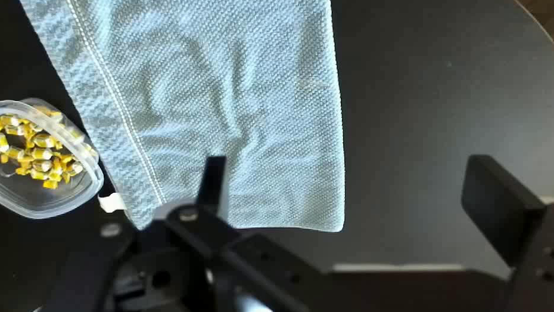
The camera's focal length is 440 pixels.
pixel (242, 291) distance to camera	93 mm
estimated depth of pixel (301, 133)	562 mm
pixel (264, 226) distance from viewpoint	684 mm
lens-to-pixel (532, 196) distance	131 mm
